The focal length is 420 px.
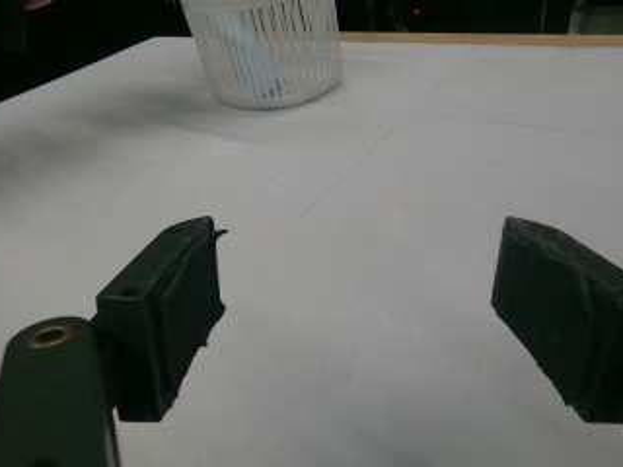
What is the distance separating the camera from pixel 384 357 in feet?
0.53

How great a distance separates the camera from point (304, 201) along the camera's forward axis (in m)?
0.25

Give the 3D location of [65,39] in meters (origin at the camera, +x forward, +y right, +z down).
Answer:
(0.702, -0.405, -0.319)

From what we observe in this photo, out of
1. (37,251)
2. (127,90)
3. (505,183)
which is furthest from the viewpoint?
(127,90)

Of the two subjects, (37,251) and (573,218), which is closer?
(573,218)

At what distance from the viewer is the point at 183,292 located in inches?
3.02

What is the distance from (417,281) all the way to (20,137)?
0.42 metres

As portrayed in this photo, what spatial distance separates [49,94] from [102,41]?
0.31 m

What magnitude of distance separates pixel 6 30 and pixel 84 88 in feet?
0.64

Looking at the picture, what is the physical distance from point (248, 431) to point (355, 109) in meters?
0.25

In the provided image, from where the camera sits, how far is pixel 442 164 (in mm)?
250

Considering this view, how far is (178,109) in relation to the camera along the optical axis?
398 millimetres

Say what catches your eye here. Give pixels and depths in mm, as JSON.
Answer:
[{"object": "white basket", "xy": [263, 53], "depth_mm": 328}]

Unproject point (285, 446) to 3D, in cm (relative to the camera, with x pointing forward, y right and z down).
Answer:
(14.1, -0.9, 7.1)

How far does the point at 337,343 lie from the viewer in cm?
16.8

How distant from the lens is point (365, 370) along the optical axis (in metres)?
0.16

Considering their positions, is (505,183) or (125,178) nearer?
(505,183)

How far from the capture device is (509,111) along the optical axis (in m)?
0.29
